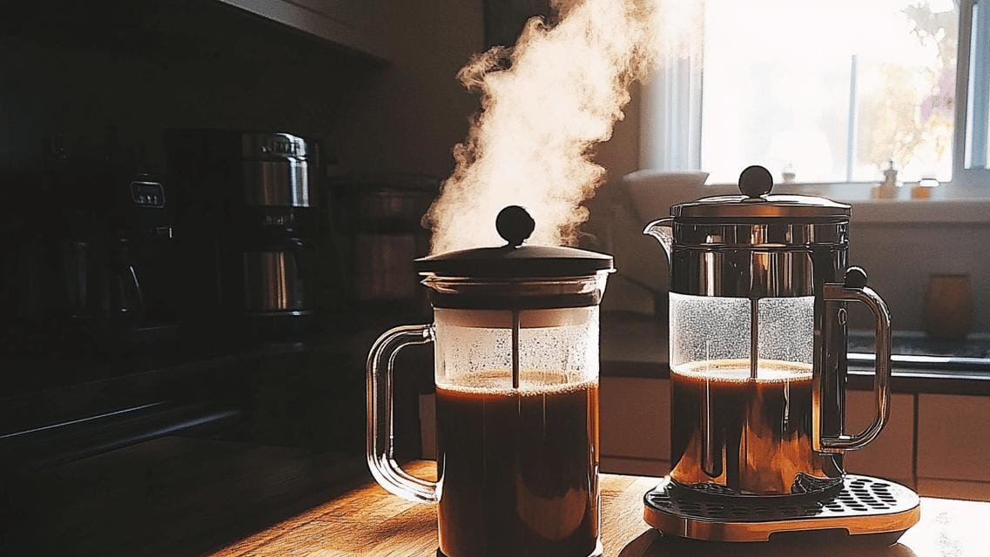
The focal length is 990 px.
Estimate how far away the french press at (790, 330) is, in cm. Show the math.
Endpoints: (762, 165), (762, 542)
Actual size ~ 32.0 cm
Size in pixels = 542 - 165 = 377 px
Depth = focal length * actual size / size in pixels = 990 * 32.0 / 377 = 84.0 cm
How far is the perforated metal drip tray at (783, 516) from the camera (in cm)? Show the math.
Endpoints: (642, 513), (919, 506)
Actual size ~ 23.1 cm
Size in pixels = sqrt((919 - 642)**2 + (513 - 506)**2) = 277 px
Depth = focal length * actual size / size in pixels = 990 * 23.1 / 277 = 82.6 cm
